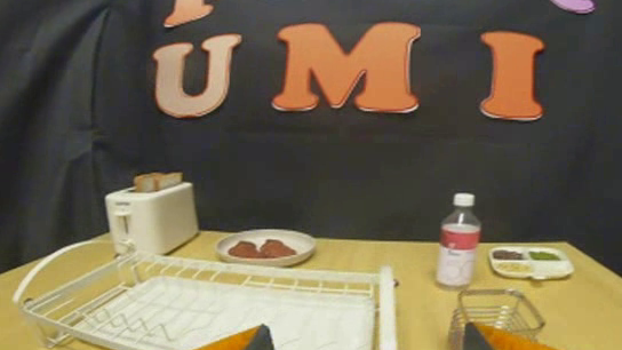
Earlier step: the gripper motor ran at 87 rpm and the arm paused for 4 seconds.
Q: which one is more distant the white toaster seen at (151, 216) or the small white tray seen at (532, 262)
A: white toaster
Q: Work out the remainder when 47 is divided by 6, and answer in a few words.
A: The remainder is 5.
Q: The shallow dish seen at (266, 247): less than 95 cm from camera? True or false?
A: true
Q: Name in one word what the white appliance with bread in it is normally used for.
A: Toasting
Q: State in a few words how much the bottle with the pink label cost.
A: Can't tell from the photo.
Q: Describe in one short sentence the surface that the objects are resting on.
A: The objects are resting on a light wooden table.
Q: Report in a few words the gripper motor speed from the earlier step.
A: 87 rpm
